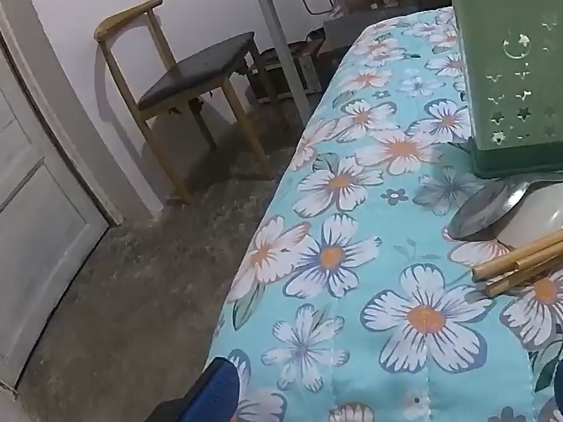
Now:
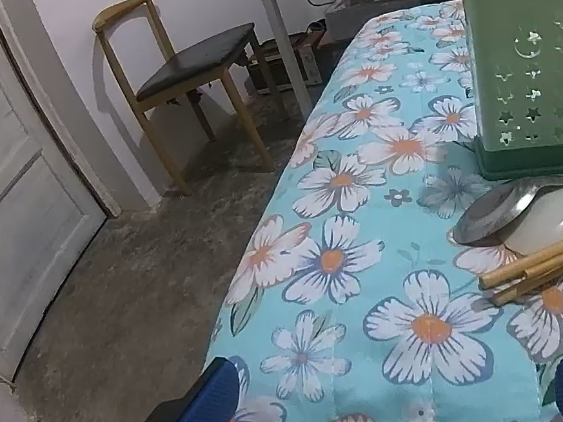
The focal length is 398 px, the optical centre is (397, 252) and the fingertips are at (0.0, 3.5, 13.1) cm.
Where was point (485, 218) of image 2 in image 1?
[478, 214]
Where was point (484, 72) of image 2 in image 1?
[475, 74]
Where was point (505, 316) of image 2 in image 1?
[498, 307]
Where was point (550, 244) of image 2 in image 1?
[541, 236]
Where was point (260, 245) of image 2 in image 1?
[262, 244]
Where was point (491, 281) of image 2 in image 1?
[484, 273]
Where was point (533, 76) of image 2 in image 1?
[523, 77]
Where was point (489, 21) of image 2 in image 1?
[479, 24]
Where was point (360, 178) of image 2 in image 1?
[358, 178]
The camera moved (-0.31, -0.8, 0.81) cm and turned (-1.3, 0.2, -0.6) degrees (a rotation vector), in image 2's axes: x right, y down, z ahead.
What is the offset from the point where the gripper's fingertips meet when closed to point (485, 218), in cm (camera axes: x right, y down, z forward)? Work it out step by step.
Match in image 1: (478, 214)
Lens distortion: small
Corrected for the turn = (478, 214) rotated by (1.3, -0.2, 0.6) degrees = (477, 206)
Disparity in y = 206 − 218 = -12 px
Pixels from centre = 206 − 252 = -46 px
Depth = (focal length × move down − pixels from centre × move ahead) / disparity = (398 × (-0.8) − (-46) × 0.81) / (-12) = (-318.4 − (-37.26)) / (-12) = -281.14 / (-12) = 23.4 cm
Right of the camera = (x − centre x) × depth / focal length = (485 − 397) × 23.4 / 398 = 5.2 cm
Down from the camera = (y − centre y) × depth / focal length = (218 − 252) × 23.4 / 398 = -2.0 cm
From the fingertips = (right, down, depth) − fingertips = (5.2, -2.0, 23.4) − (0.0, 3.5, 13.1) = (5.2, -5.5, 10.3) cm
If I closed now, would that point be between the fingertips? no
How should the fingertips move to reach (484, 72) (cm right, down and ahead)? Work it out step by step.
Match in image 1: (475, 74)
Lens distortion: too large to triangulate
Depth by eye ≈ 21.4 cm
Right of the camera ≈ 5.1 cm
Down from the camera ≈ -10.6 cm
From the fingertips = (right, down, depth) − fingertips = (5.1, -10.6, 21.4) − (0.0, 3.5, 13.1) = (5.1, -14.1, 8.3) cm
If I closed now, would that point be between the fingertips? no
